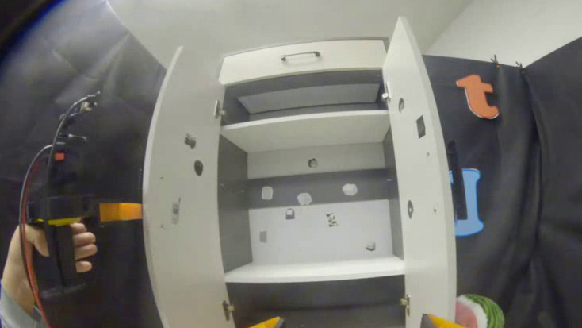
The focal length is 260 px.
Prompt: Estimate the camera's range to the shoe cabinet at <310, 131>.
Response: 77.9 centimetres

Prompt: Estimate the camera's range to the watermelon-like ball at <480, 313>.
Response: 48.3 centimetres

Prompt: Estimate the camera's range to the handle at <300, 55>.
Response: 72.2 centimetres

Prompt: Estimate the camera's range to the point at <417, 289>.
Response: 41.9 centimetres

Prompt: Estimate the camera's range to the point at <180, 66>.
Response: 55.4 centimetres

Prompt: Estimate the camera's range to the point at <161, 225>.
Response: 44.2 centimetres

